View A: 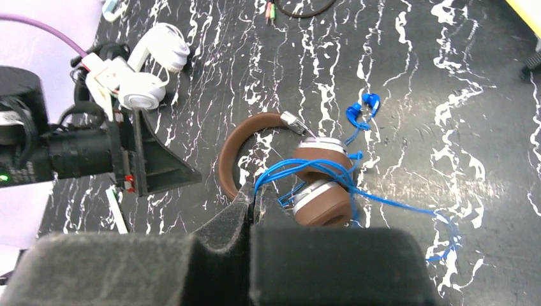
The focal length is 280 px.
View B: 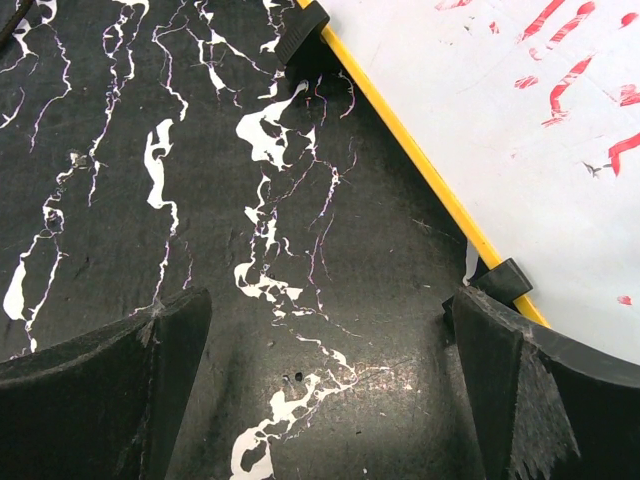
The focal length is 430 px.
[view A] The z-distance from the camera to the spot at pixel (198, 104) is 537 millimetres.
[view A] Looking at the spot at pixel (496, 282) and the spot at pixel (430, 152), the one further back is the spot at pixel (430, 152).
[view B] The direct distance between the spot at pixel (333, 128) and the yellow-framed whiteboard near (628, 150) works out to 134 millimetres.
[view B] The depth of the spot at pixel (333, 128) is 221 millimetres.
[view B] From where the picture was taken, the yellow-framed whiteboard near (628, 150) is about 123 millimetres away.
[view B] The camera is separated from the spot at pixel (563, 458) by 72 millimetres.
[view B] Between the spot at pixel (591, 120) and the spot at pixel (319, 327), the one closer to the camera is the spot at pixel (591, 120).
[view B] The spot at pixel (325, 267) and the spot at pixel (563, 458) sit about 127 millimetres from each other.
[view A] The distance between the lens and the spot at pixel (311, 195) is 317 millimetres.
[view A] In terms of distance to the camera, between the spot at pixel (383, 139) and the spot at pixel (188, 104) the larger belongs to the spot at pixel (188, 104).
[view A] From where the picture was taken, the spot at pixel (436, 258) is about 304 millimetres away.
